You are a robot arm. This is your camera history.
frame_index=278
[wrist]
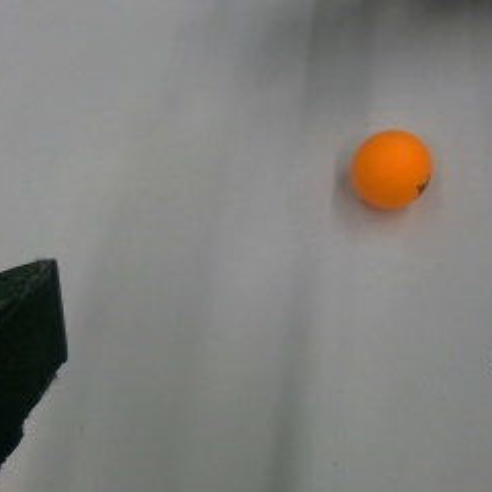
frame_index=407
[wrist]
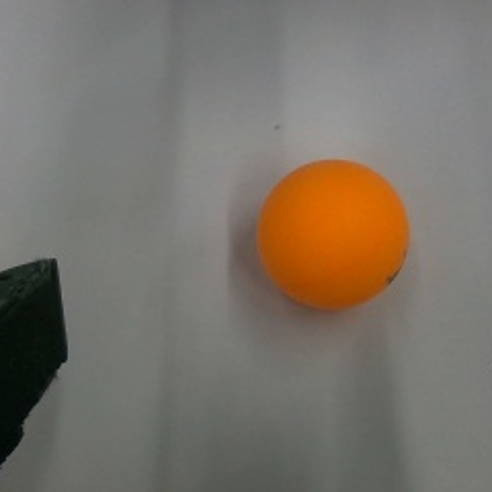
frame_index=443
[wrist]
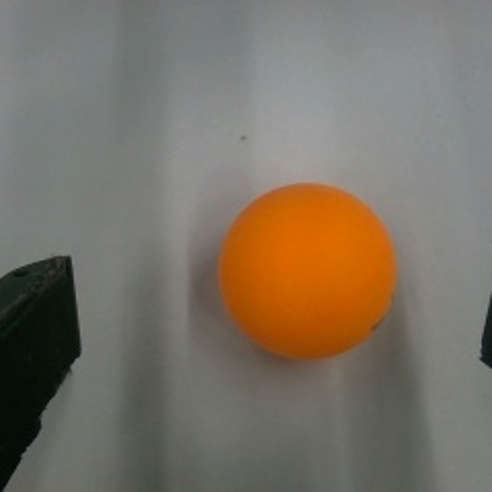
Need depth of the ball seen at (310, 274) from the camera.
roughly 9 centimeters
